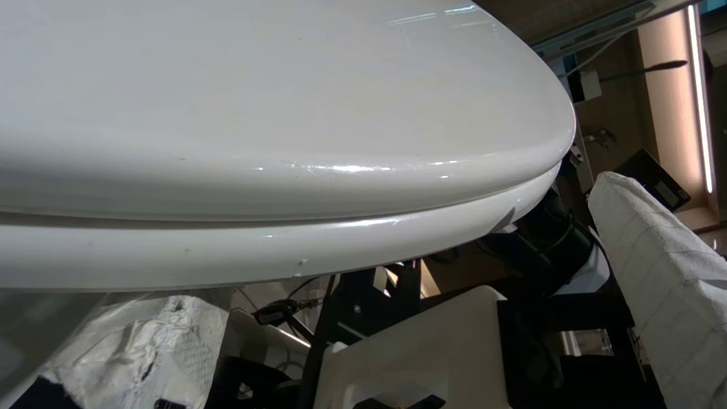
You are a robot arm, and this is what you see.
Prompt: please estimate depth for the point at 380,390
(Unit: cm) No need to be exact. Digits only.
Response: 45

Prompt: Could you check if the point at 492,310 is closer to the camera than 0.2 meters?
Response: No

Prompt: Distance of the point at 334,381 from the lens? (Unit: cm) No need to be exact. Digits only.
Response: 48

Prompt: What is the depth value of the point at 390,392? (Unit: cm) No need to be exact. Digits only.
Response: 45

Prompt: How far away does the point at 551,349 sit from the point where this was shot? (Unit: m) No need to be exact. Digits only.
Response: 0.33

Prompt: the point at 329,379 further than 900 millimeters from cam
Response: No

